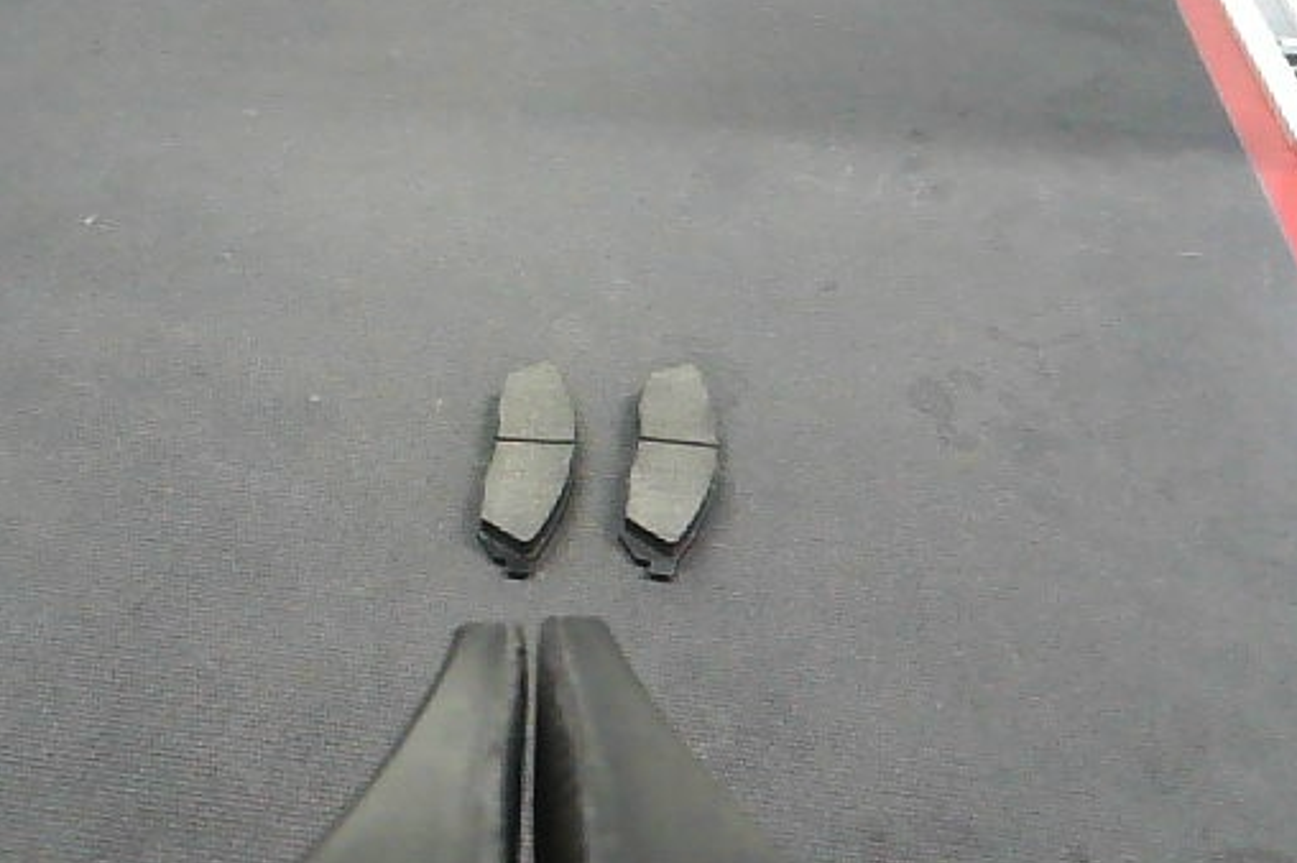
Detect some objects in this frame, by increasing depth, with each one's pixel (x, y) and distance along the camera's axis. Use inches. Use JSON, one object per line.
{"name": "gray brake pad", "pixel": [527, 486], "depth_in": 19.9}
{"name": "gray brake pad", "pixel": [672, 476], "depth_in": 20.0}

